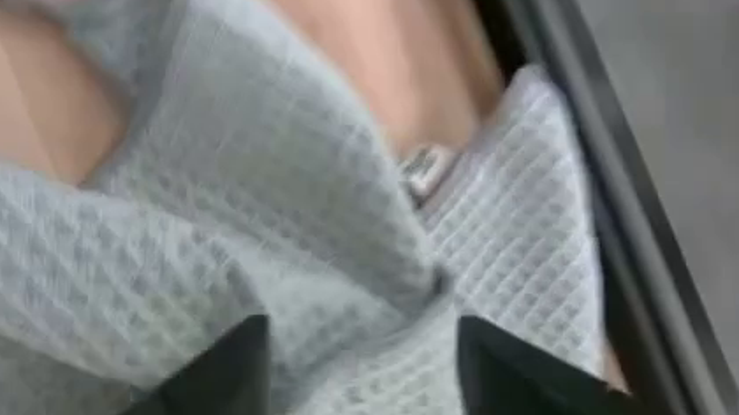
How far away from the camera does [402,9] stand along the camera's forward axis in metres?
0.245

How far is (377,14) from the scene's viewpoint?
0.239 m

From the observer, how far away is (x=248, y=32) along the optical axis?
164 mm

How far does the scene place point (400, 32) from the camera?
9.55 inches

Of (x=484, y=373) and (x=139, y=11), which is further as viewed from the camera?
(x=139, y=11)

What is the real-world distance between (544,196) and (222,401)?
0.489ft

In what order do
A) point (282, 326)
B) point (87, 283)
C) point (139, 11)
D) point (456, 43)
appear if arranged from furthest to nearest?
1. point (456, 43)
2. point (139, 11)
3. point (282, 326)
4. point (87, 283)

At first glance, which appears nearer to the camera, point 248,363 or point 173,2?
point 248,363

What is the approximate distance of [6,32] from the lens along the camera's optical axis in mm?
156

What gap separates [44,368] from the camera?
126 mm

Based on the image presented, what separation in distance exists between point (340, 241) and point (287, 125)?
1.43 inches

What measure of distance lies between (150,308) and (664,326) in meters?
0.247

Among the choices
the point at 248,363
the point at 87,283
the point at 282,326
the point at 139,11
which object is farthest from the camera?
the point at 139,11

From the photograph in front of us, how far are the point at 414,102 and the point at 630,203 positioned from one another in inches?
4.61

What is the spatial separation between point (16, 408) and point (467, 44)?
21.7 cm

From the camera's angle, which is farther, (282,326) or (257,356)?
(282,326)

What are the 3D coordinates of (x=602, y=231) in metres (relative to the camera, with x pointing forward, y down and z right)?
(0.270, 0.011, 0.106)

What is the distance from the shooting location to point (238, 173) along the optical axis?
0.548 ft

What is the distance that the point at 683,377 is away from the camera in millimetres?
285

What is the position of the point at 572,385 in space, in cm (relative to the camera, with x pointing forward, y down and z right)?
(7.6, 2.3, 2.6)

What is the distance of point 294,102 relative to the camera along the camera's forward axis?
162 millimetres

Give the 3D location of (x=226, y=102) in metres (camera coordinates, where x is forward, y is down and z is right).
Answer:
(0.164, -0.030, -0.042)

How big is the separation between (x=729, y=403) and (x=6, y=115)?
351mm
